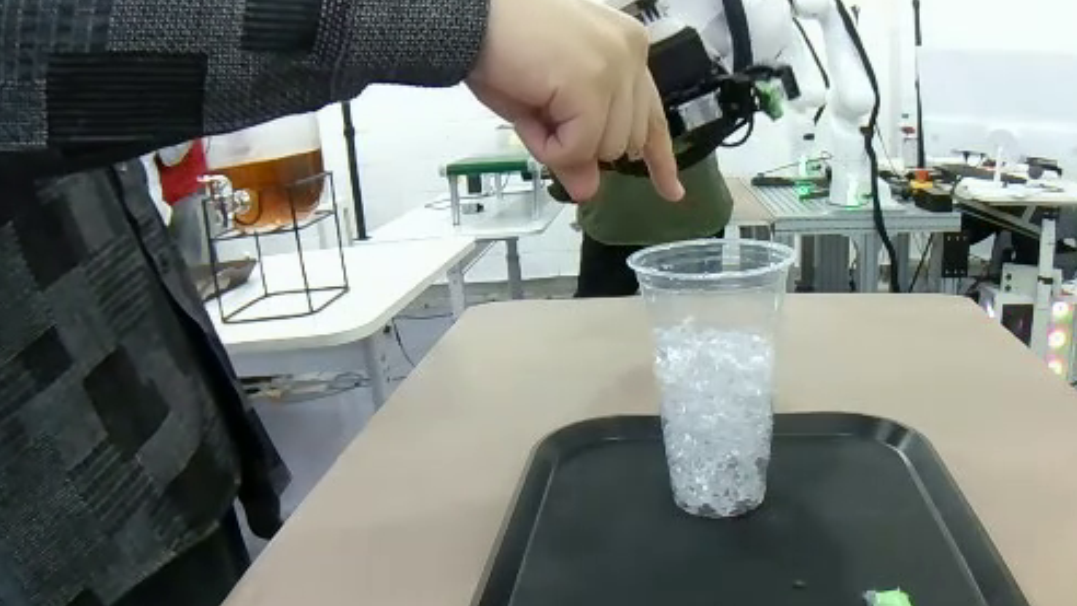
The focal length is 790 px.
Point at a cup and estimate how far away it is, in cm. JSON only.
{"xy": [712, 292], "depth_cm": 39.1}
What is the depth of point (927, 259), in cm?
246.6
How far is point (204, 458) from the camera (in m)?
0.503
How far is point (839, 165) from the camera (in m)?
2.299
